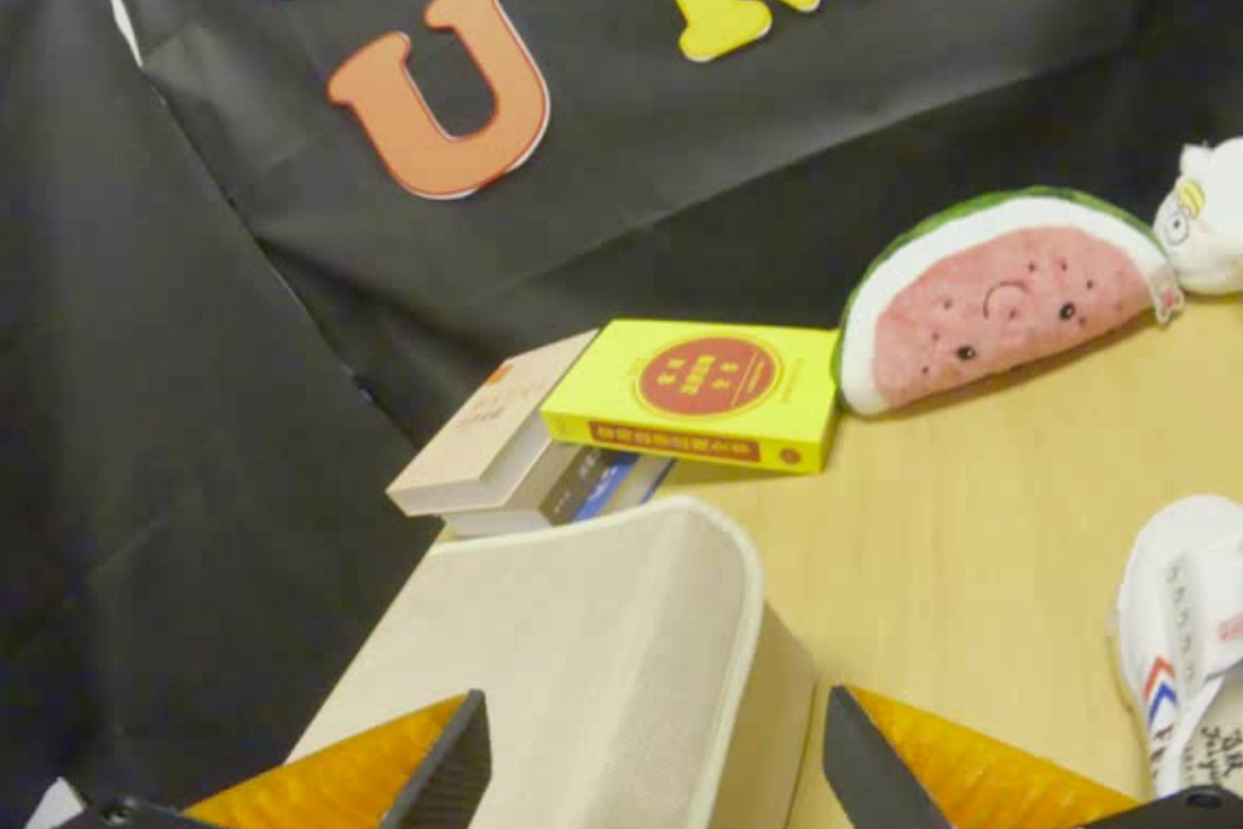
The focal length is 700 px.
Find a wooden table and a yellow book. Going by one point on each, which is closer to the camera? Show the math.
Wooden table: pixel (979, 550), depth ≈ 41.4 cm
Yellow book: pixel (701, 393), depth ≈ 63.6 cm
Compare the depths: 41.4 < 63.6
Closer to the camera: wooden table
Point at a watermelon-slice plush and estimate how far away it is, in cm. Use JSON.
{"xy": [1001, 300], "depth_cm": 50.7}
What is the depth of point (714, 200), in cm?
83.2
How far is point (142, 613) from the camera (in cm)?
71.2
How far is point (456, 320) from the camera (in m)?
1.021
